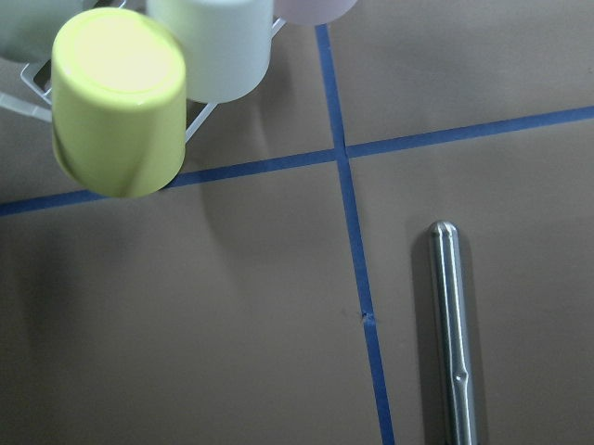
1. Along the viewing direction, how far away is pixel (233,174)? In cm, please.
About 34.6 cm
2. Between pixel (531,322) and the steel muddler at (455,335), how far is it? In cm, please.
About 6.8 cm
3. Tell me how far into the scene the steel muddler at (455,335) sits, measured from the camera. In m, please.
About 0.331 m
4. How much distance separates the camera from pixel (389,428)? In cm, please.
About 34.9 cm
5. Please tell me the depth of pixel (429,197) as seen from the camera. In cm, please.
About 34.4 cm
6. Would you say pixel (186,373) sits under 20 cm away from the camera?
Nope
